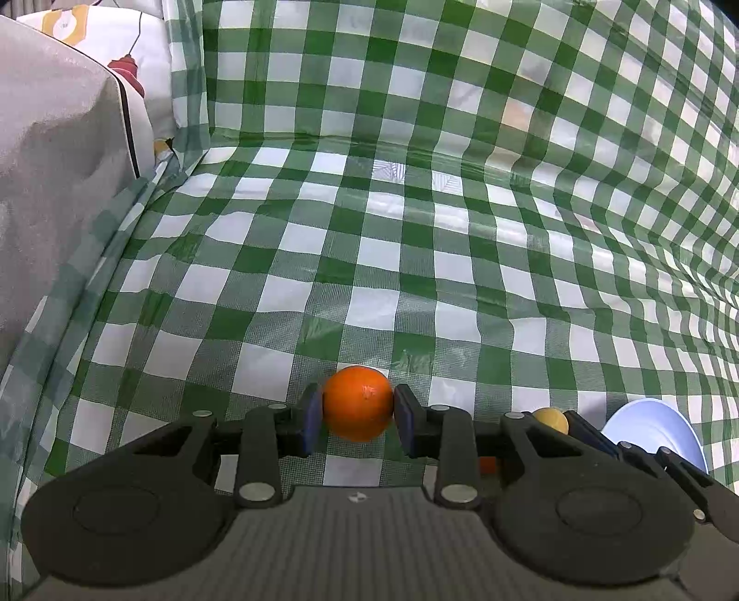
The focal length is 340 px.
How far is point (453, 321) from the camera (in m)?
0.230
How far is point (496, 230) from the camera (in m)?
0.289
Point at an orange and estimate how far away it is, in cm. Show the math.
Pixel: (358, 395)
Edges: (358, 365), (358, 442)
Size in pixels = 442 − 365 = 77 px
True size ≈ 3.4 cm
Depth = focal length × true size ÷ size in pixels = 340 × 3.4 ÷ 77 = 15.0 cm
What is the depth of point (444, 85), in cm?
27.3
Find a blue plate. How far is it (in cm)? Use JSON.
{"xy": [637, 420], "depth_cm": 19.1}
